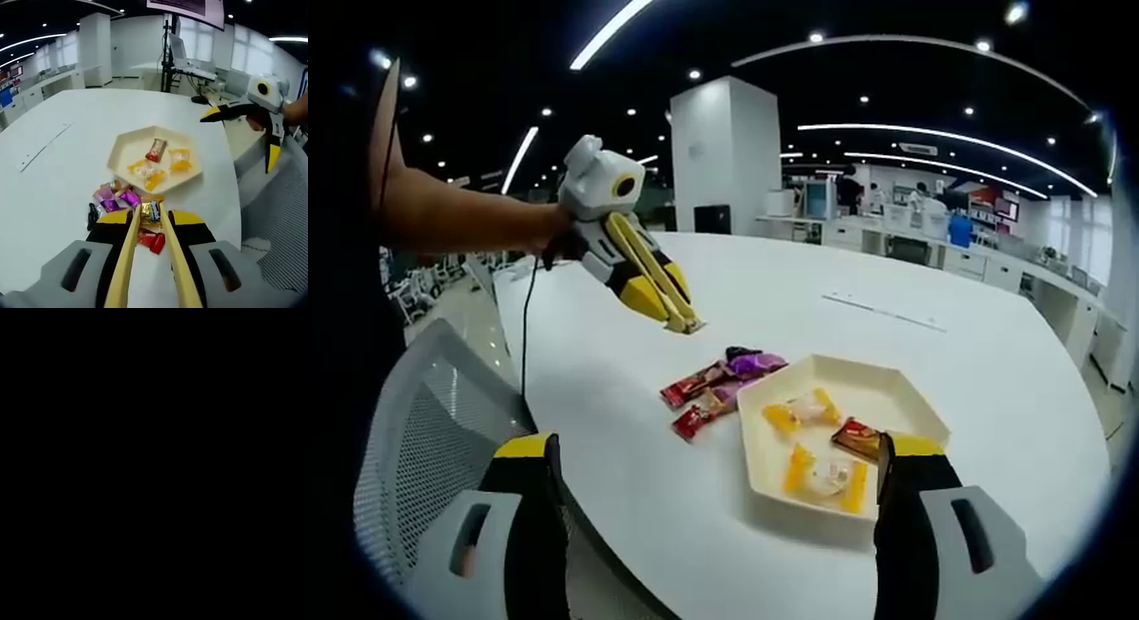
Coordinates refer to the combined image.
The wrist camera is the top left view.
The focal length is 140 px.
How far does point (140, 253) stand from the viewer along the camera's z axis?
6.84 inches

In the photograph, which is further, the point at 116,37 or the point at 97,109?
the point at 116,37

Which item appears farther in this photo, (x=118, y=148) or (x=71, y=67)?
(x=71, y=67)

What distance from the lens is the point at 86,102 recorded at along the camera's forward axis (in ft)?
2.054

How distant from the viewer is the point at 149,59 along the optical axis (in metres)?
3.686

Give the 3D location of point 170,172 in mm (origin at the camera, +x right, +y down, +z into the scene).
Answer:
(38, 41, 300)

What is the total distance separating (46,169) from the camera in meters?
0.284

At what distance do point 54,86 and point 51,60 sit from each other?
2863 mm

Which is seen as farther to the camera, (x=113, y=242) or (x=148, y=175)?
(x=148, y=175)

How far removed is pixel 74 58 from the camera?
322.2cm

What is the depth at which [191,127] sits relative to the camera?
457 mm

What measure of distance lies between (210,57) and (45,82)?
4583mm

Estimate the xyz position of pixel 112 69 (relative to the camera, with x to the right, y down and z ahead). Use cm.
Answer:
(-146.4, -308.5, 410.4)

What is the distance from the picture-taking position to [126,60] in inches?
150.31

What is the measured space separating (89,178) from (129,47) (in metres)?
4.902

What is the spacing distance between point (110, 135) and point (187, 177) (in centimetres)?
25.8

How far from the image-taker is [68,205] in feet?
0.731
